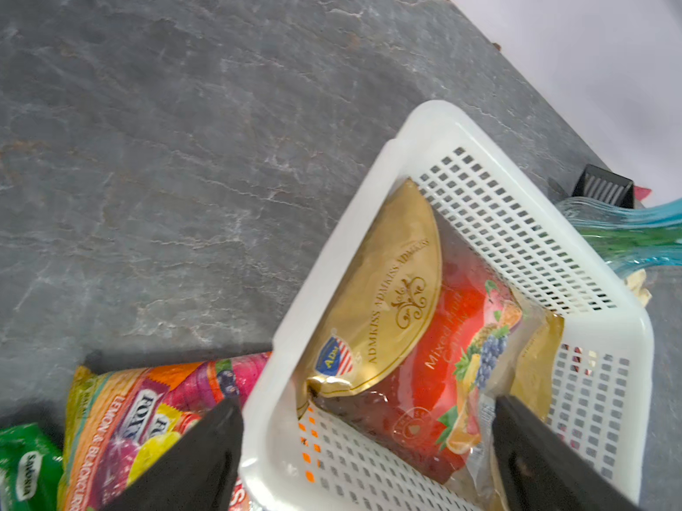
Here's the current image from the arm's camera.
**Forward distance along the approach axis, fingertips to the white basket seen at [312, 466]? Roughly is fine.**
38 mm

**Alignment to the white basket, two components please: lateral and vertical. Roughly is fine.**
Left 30 mm / down 101 mm

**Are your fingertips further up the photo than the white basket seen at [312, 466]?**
Yes

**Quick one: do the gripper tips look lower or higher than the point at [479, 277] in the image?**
Lower

